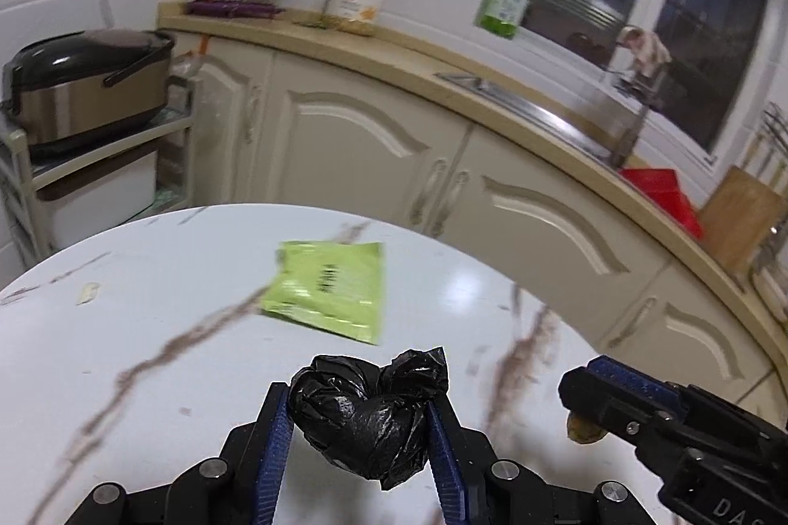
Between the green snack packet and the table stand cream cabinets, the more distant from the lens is the table stand cream cabinets.
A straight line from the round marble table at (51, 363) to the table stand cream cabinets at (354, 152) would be six hundred fifty-one millimetres long.
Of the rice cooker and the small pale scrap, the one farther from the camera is the rice cooker.
